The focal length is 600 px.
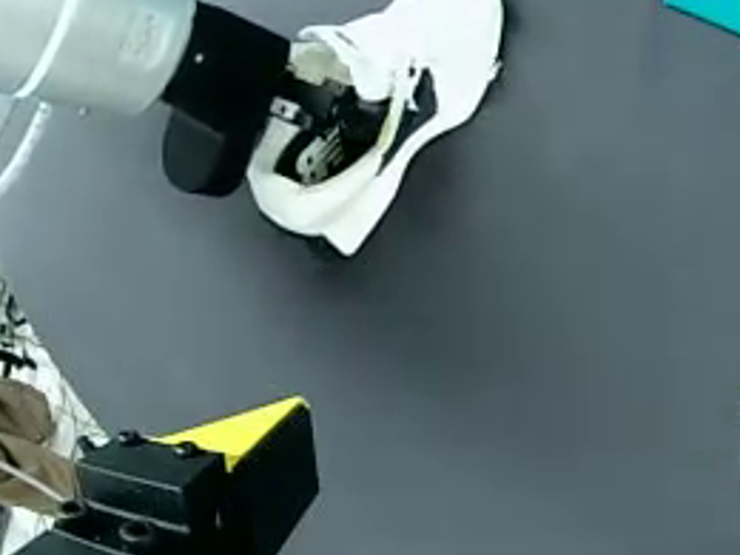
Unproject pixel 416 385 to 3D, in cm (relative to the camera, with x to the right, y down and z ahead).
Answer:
(3.5, 8.7, 47.8)

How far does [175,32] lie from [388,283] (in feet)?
0.931

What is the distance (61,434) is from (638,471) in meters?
1.927

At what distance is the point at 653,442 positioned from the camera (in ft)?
1.278

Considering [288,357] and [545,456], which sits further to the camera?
[288,357]

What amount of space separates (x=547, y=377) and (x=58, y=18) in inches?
15.48

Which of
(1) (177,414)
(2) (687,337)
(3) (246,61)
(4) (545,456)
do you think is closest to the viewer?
(3) (246,61)

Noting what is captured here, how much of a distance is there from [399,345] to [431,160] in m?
0.159

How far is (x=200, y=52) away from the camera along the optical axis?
1.020 feet

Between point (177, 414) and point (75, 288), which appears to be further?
point (75, 288)

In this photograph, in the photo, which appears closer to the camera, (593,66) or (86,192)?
(593,66)

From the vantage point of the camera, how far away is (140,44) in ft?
0.881

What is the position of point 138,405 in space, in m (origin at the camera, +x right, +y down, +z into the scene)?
(-0.261, 0.143, 0.617)

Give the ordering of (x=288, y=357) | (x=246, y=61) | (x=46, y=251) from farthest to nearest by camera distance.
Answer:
(x=46, y=251), (x=288, y=357), (x=246, y=61)

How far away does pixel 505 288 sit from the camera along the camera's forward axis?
0.458 m

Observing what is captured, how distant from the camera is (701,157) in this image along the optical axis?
1.322ft

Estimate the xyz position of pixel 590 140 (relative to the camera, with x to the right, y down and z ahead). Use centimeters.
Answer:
(17.5, -10.9, 44.6)

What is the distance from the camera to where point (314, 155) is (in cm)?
50.1

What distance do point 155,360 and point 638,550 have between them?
494mm

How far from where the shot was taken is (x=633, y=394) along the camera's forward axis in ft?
1.318

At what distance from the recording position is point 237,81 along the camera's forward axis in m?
0.339

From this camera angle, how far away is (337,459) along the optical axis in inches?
19.70

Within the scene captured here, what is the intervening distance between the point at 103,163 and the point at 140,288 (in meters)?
0.193
